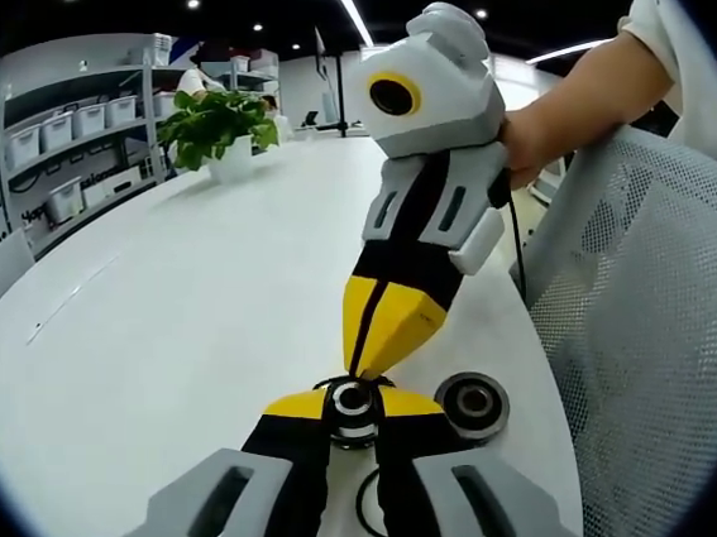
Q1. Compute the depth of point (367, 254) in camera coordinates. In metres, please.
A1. I'd estimate 0.145 metres.

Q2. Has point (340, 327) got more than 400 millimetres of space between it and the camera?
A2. no

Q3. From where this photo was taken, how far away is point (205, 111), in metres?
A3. Point (205, 111) sits about 0.524 metres away.

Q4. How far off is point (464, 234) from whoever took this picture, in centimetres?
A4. Depth: 10.7 centimetres.

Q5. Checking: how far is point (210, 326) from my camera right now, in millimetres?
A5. Its depth is about 196 millimetres.

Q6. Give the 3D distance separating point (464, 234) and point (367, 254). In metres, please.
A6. About 0.056 metres apart.

